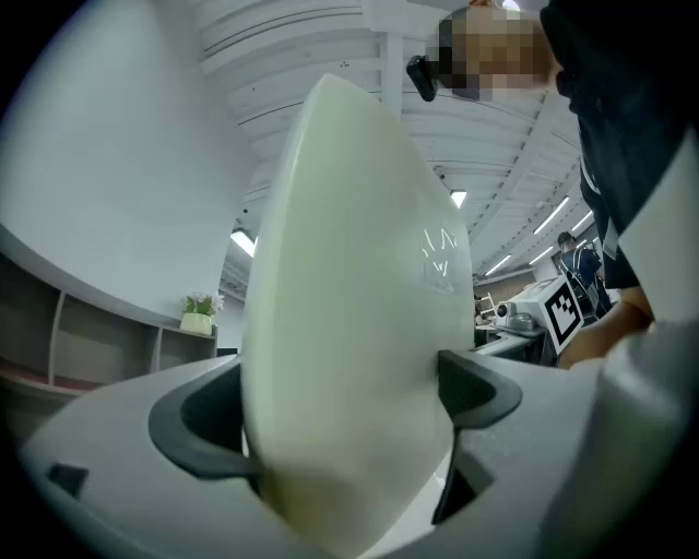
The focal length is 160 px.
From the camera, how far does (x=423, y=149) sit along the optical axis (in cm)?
142.9

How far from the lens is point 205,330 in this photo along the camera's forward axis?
1.726ft

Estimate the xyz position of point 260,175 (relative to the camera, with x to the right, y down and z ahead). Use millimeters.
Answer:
(-947, -1101, 1465)

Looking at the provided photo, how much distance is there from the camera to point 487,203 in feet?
7.096

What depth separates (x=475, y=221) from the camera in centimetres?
258.1

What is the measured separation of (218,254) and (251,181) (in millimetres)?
1216

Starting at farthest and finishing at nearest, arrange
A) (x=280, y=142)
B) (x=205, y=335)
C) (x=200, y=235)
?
(x=280, y=142), (x=200, y=235), (x=205, y=335)

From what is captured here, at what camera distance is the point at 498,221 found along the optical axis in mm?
2386

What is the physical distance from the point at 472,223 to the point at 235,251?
14.763 feet

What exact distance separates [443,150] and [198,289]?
8.081 ft

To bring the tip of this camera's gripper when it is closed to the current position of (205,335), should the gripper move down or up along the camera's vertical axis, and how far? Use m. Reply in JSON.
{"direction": "down", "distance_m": 0.179}

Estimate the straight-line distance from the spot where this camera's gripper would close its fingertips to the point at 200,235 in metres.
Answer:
1.005

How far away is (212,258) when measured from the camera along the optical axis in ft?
2.462

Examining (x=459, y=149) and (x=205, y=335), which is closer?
(x=205, y=335)

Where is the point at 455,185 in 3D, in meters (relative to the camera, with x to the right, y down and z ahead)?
(1.468, -1.288, 1.862)

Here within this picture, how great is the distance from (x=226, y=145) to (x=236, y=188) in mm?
342

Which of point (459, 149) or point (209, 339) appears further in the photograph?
point (459, 149)

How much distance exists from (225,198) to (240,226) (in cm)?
149.2

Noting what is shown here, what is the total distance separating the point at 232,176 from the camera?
938 millimetres

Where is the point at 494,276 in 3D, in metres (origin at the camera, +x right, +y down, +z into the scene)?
(4.631, -0.048, 4.281)

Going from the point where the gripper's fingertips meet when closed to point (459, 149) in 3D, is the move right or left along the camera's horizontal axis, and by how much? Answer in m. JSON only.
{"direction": "right", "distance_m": 1.247}

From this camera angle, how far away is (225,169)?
860mm

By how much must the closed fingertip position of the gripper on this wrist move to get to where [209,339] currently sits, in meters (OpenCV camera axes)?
(-0.611, 0.209, 0.450)

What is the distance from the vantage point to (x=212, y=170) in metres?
0.739

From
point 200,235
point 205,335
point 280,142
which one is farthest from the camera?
point 280,142

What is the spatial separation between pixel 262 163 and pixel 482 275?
18.191 feet

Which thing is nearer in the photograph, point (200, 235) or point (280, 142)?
point (200, 235)
